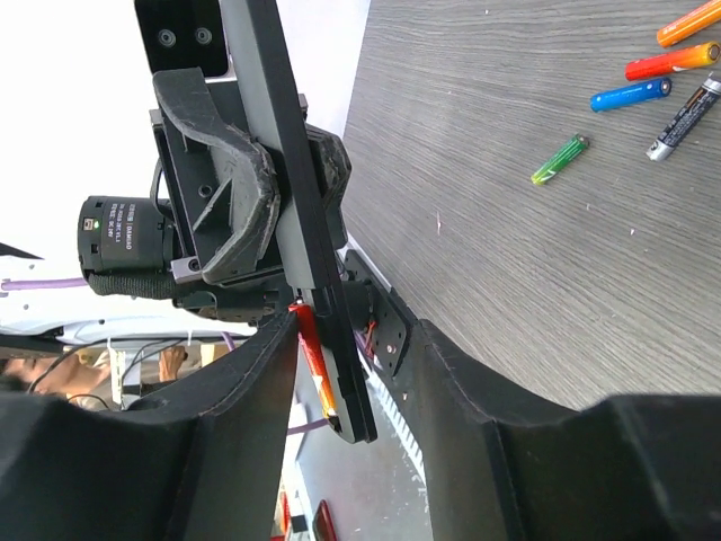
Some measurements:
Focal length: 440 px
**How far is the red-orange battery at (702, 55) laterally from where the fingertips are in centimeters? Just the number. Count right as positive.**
16.5

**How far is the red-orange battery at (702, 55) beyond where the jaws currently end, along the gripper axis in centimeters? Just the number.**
13.1

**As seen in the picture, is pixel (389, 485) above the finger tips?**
no

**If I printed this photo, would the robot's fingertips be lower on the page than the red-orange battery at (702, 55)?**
yes

